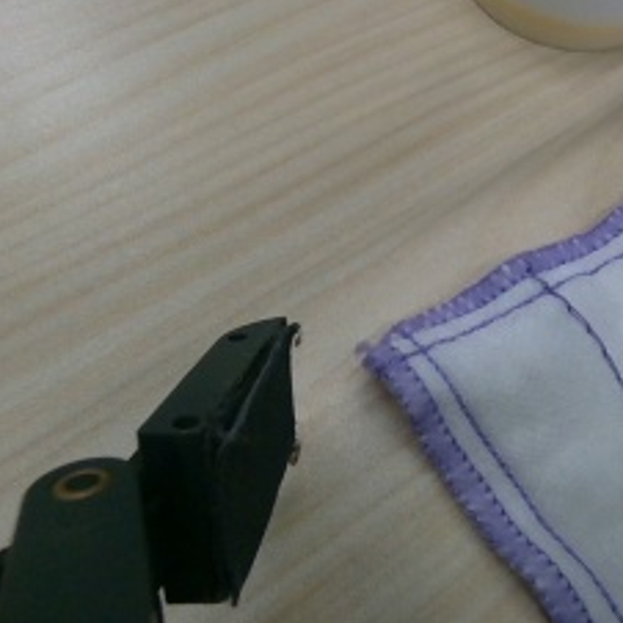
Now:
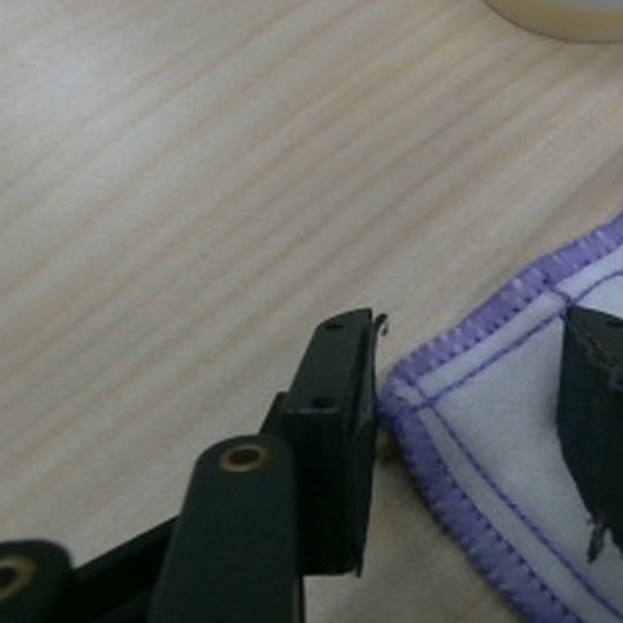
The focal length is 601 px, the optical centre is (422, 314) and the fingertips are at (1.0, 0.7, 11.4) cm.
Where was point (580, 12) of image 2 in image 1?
[549, 18]
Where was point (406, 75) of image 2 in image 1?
[401, 44]
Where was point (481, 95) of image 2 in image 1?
[459, 70]
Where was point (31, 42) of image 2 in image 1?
out of view
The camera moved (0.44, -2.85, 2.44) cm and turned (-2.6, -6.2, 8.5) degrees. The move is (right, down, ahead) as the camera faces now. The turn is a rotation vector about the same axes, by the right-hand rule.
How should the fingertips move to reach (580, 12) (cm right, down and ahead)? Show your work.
Same point in image 1: (549, 18)
Lens distortion: small
Corrected for the turn = (549, 18) rotated by (2.6, 6.2, -8.5) degrees = (572, -46)
Shift in y = -46 - 12 = -58 px
Pixels from centre = -46 - 314 = -360 px
Depth = (focal length * move down - pixels from centre * move ahead) / shift = (601 * (-2.85) - (-360) * 2.44) / (-58) = (-1712.85 - (-878.4)) / (-58) = -834.45 / (-58) = 14.4 cm
Right of the camera = (x - centre x) * depth / focal length = (580 - 422) * 14.4 / 601 = 3.8 cm
Down from the camera = (y - centre y) * depth / focal length = (12 - 314) * 14.4 / 601 = -7.2 cm
From the fingertips = (right, down, depth) - fingertips = (3.8, -7.2, 14.4) - (1.0, 0.7, 11.4) = (2.8, -7.9, 3.0) cm
Is that point where the fingertips would close? no
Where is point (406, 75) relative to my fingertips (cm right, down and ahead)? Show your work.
Same point in image 1: (401, 44)
Lens distortion: small
Corrected for the turn = (401, 44) rotated by (2.6, 6.2, -8.5) degrees = (424, 12)
Shift in y = 12 - 75 = -63 px
Pixels from centre = 12 - 314 = -302 px
Depth = (focal length * move down - pixels from centre * move ahead) / shift = (601 * (-2.85) - (-302) * 2.44) / (-63) = (-1712.85 - (-736.88)) / (-63) = -975.97 / (-63) = 15.5 cm
Right of the camera = (x - centre x) * depth / focal length = (406 - 422) * 15.5 / 601 = -0.4 cm
Down from the camera = (y - centre y) * depth / focal length = (75 - 314) * 15.5 / 601 = -6.2 cm
From the fingertips = (right, down, depth) - fingertips = (-0.4, -6.2, 15.5) - (1.0, 0.7, 11.4) = (-1.4, -6.9, 4.1) cm
Is that point where the fingertips would close? no
